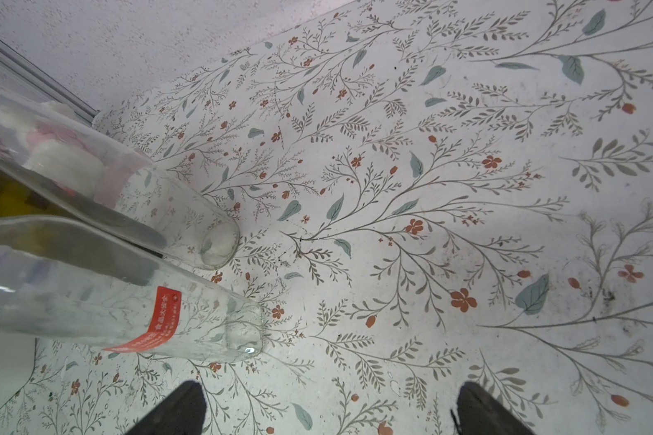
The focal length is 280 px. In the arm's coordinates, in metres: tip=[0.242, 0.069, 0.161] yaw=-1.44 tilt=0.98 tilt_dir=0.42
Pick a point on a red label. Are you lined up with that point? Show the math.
Red label: pixel (160, 321)
Going straight down, the gripper lands at: (408, 392)
Error right in the picture ≈ -0.148 m
Error up in the picture ≈ 0.042 m
Picture right, in the arm's axes = (cos(yaw), sin(yaw)) = (cos(-1.44), sin(-1.44)) = (0.130, -0.991)
Picture up, in the arm's axes = (-sin(yaw), cos(yaw)) = (0.991, 0.130)
Move = error right × picture right + error up × picture up = -0.148 × (0.130, -0.991) + 0.042 × (0.991, 0.130) = (0.022, 0.152) m
New position = tip + move = (0.242, 0.069) + (0.022, 0.152) = (0.264, 0.221) m
Length of the move = √(0.022² + 0.152²) = 0.154 m
Lined up (within 0.02 m)? 0.154 ≥ 0.02, so no
